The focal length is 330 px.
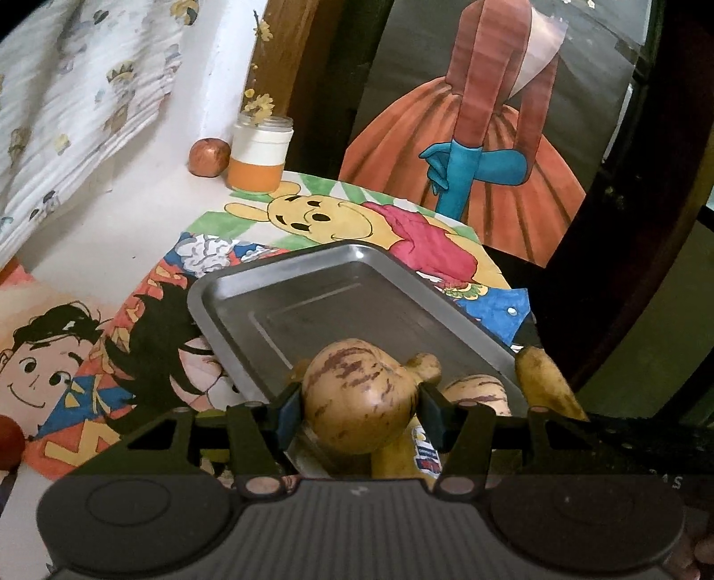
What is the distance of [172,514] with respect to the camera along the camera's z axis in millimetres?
45

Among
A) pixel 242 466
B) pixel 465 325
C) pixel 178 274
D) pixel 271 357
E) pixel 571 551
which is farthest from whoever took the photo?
pixel 465 325

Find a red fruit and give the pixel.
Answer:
(9, 446)

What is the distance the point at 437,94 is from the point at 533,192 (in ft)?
1.070

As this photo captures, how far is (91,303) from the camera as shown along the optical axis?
19.4 cm

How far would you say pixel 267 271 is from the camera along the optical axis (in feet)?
0.894

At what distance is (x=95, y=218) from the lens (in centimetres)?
26.6

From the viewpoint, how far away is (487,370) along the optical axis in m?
0.259

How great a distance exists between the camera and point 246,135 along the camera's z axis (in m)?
0.365

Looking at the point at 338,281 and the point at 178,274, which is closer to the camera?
the point at 178,274

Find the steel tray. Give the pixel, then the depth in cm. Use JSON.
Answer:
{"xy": [313, 308], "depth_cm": 26.4}

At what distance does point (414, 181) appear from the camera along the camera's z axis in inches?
27.79

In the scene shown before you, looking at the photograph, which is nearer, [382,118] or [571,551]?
[571,551]

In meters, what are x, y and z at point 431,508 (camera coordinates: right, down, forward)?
(0.013, 0.036, 0.051)

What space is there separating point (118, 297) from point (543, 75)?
841 millimetres

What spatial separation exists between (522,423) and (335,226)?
0.353 meters

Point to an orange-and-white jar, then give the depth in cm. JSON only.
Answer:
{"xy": [261, 154], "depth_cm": 38.5}

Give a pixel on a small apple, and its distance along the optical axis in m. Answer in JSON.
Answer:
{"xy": [209, 157], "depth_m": 0.406}

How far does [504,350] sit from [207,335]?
23.4cm

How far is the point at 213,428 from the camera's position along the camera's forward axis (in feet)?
0.294

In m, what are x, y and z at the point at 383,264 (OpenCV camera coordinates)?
(0.024, -0.046, 0.331)
